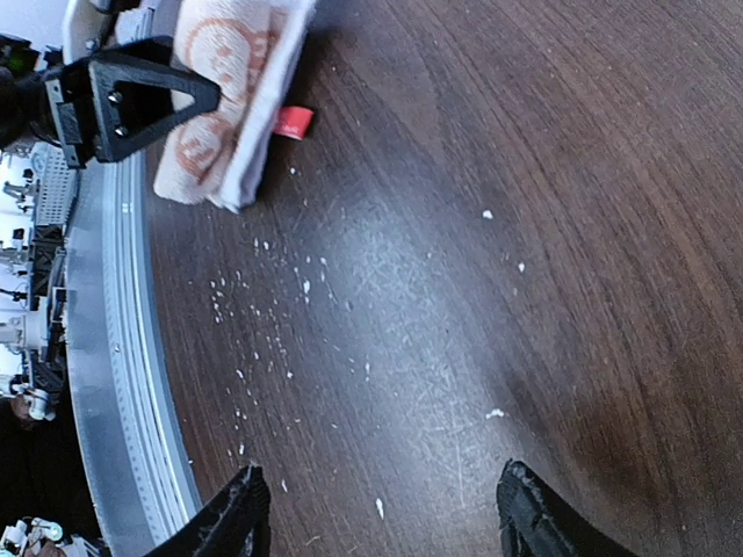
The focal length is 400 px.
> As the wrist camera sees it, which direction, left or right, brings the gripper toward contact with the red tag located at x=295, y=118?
left
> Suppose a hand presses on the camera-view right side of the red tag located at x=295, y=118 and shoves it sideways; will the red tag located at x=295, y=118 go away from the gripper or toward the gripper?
away from the gripper
